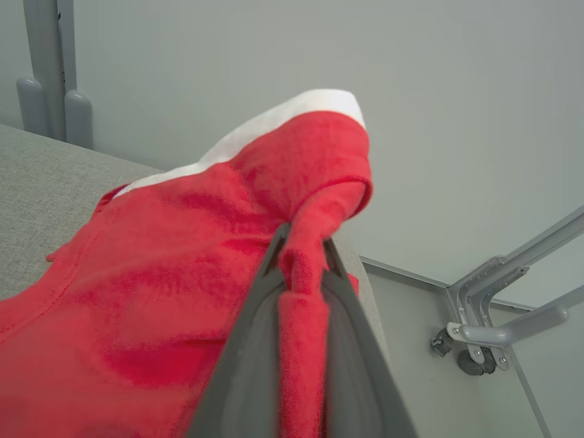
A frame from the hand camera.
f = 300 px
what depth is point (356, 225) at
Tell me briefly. Roughly 27.4 inches from the viewpoint.
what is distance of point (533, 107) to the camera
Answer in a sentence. It's about 19.1 inches away.
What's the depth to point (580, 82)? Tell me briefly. 17.7 inches or so.
